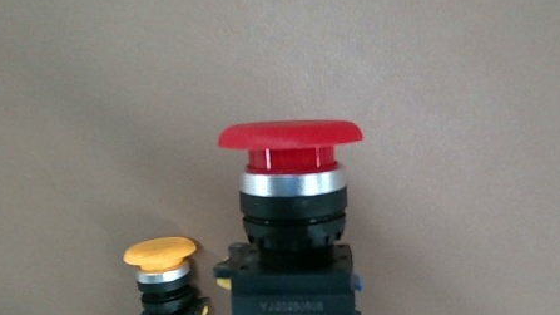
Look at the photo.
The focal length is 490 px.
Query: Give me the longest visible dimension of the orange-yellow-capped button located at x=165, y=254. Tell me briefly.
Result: Looks like 3.6 cm.
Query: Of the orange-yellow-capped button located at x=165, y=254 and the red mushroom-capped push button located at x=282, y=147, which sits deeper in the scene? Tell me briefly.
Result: It's the orange-yellow-capped button.
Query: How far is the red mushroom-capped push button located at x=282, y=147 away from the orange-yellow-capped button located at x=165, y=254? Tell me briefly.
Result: ~16.9 cm
